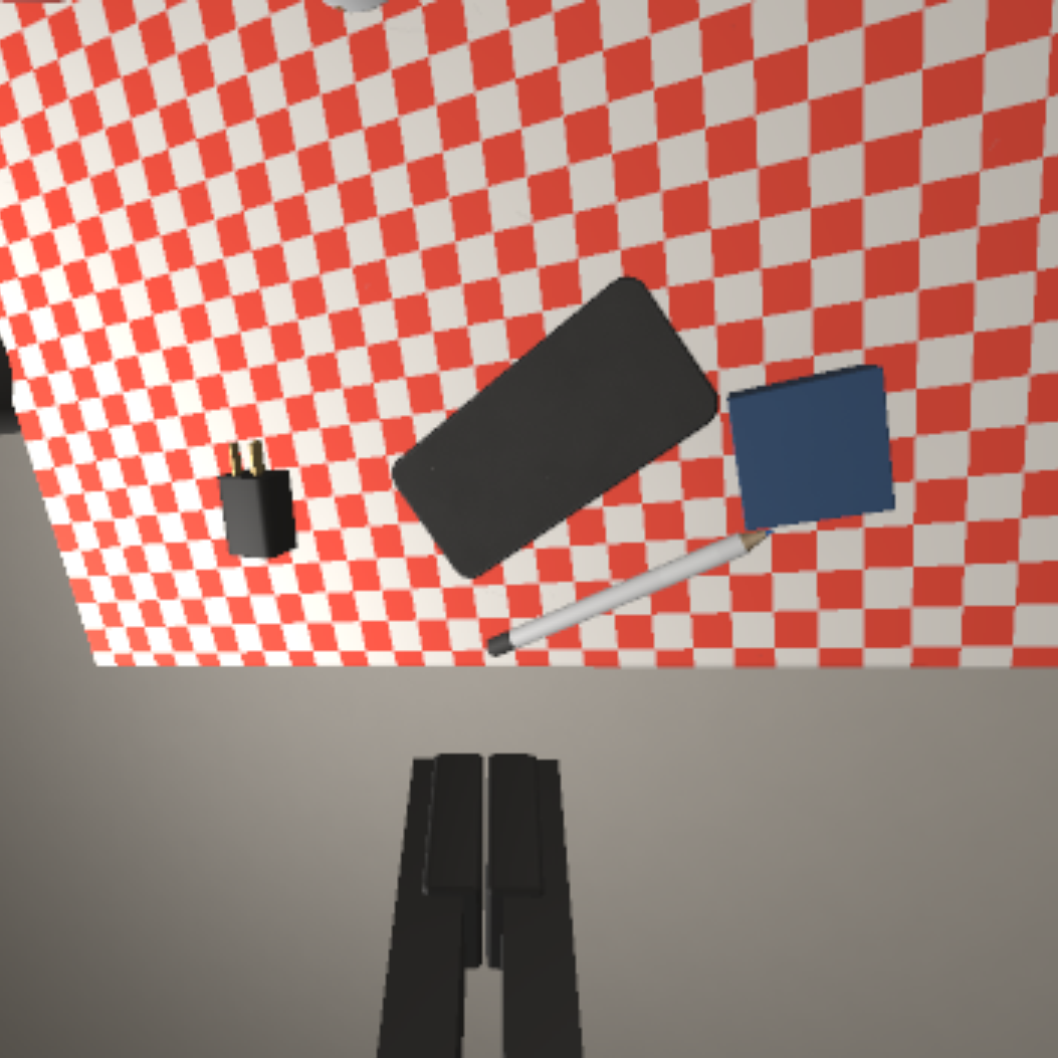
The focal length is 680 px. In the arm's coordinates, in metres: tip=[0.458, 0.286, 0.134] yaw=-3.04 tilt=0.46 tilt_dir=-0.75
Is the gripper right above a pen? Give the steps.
Pen: pixel (628, 592)
Spot straight below the gripper: (646, 512)
Error right in the picture ≈ -0.005 m
Error up in the picture ≈ -0.037 m
Picture right, in the arm's axes = (cos(yaw), sin(yaw)) = (cos(-3.04), sin(-3.04)) = (-0.995, -0.101)
Picture up, in the arm's axes = (-sin(yaw), cos(yaw)) = (0.101, -0.995)
Move = error right × picture right + error up × picture up = -0.005 × (-0.995, -0.101) + (-0.037) × (0.101, -0.995) = (0.001, 0.037) m
Goal = tip + move = (0.458, 0.286) + (0.001, 0.037) = (0.459, 0.323) m
Distance to move = √(0.001² + 0.037²) = 0.037 m
Lined up (within 0.02 m)? 0.037 ≥ 0.02, so no
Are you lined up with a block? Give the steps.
Block: pixel (812, 447)
Spot straight below the gripper: (646, 512)
Error right in the picture ≈ 0.060 m
Error up in the picture ≈ 0.037 m
Picture right, in the arm's axes = (cos(yaw), sin(yaw)) = (cos(-3.04), sin(-3.04)) = (-0.995, -0.101)
Picture up, in the arm's axes = (-sin(yaw), cos(yaw)) = (0.101, -0.995)
Move = error right × picture right + error up × picture up = 0.060 × (-0.995, -0.101) + 0.037 × (0.101, -0.995) = (-0.056, -0.043) m
Goal = tip + move = (0.458, 0.286) + (-0.056, -0.043) = (0.402, 0.243) m
Distance to move = √((-0.056)² + (-0.043)²) = 0.071 m
Lined up (within 0.02 m)? 0.071 ≥ 0.02, so no
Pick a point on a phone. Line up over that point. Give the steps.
Phone: pixel (556, 429)
Spot straight below the gripper: (646, 512)
Error right in the picture ≈ -0.042 m
Error up in the picture ≈ 0.036 m
Picture right, in the arm's axes = (cos(yaw), sin(yaw)) = (cos(-3.04), sin(-3.04)) = (-0.995, -0.101)
Picture up, in the arm's axes = (-sin(yaw), cos(yaw)) = (0.101, -0.995)
Move = error right × picture right + error up × picture up = -0.042 × (-0.995, -0.101) + 0.036 × (0.101, -0.995) = (0.045, -0.032) m
Goal = tip + move = (0.458, 0.286) + (0.045, -0.032) = (0.503, 0.254) m
Distance to move = √(0.045² + (-0.032)²) = 0.055 m
Lined up to begin with (within 0.02 m)? 0.055 ≥ 0.02, so no
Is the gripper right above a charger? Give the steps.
Charger: pixel (257, 507)
Spot straight below the gripper: (646, 512)
Error right in the picture ≈ -0.195 m
Error up in the picture ≈ -0.006 m
Picture right, in the arm's axes = (cos(yaw), sin(yaw)) = (cos(-3.04), sin(-3.04)) = (-0.995, -0.101)
Picture up, in the arm's axes = (-sin(yaw), cos(yaw)) = (0.101, -0.995)
Move = error right × picture right + error up × picture up = -0.195 × (-0.995, -0.101) + (-0.006) × (0.101, -0.995) = (0.193, 0.026) m
Goal = tip + move = (0.458, 0.286) + (0.193, 0.026) = (0.651, 0.312) m
Distance to move = √(0.193² + 0.026²) = 0.195 m
Lined up (within 0.02 m)? 0.195 ≥ 0.02, so no
